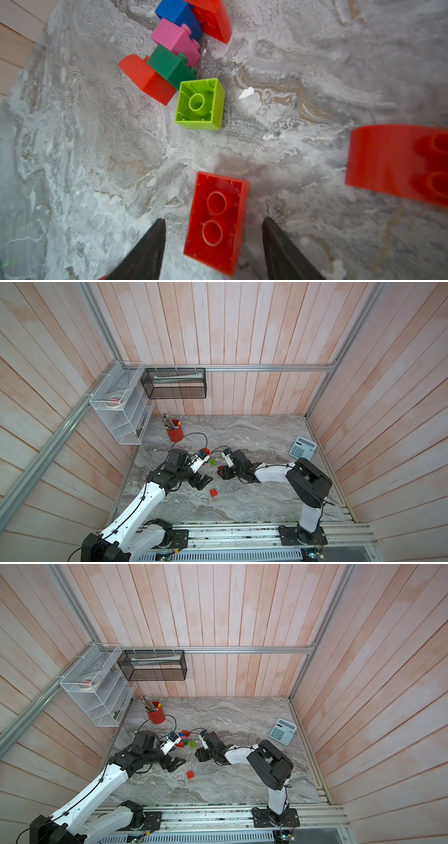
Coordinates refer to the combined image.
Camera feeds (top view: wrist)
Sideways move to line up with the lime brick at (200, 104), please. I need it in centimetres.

left: 1.3

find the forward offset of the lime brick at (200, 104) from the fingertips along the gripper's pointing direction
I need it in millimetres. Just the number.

59

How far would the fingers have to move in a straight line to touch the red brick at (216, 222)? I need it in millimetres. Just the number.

3

